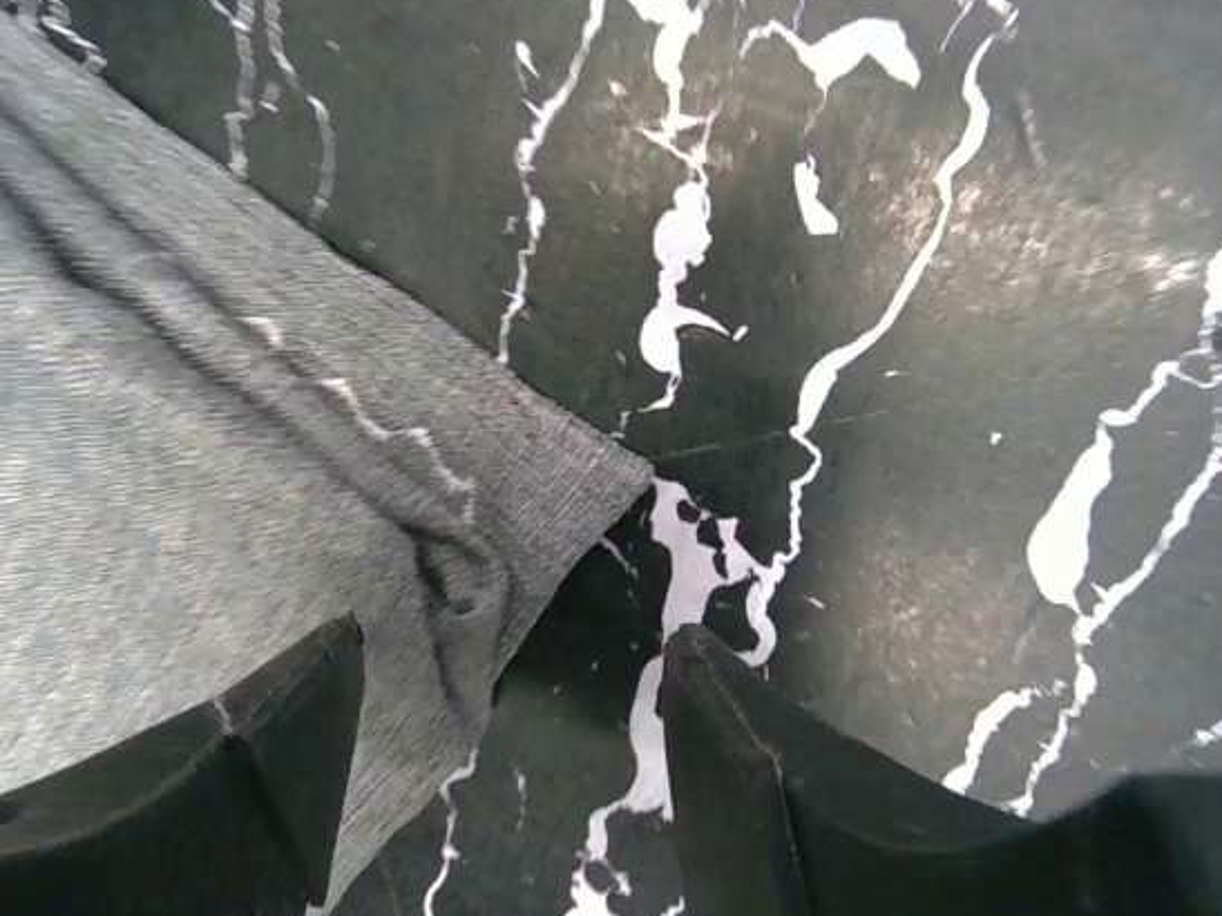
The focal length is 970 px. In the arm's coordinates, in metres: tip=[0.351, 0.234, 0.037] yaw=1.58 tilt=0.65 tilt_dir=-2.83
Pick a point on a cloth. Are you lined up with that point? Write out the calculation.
Cloth: pixel (43, 436)
Spot straight below the gripper: (537, 600)
Error right in the picture ≈ -0.094 m
Error up in the picture ≈ 0.027 m
Picture right, in the arm's axes = (cos(yaw), sin(yaw)) = (cos(1.58), sin(1.58)) = (-0.009, 1.000)
Picture up, in the arm's axes = (-sin(yaw), cos(yaw)) = (-1.000, -0.009)
Move = error right × picture right + error up × picture up = -0.094 × (-0.009, 1.000) + 0.027 × (-1.000, -0.009) = (-0.026, -0.094) m
New position = tip + move = (0.351, 0.234) + (-0.026, -0.094) = (0.325, 0.140) m
Length of the move = √((-0.026)² + (-0.094)²) = 0.098 m
Lined up (within 0.02 m)? 0.098 ≥ 0.02, so no
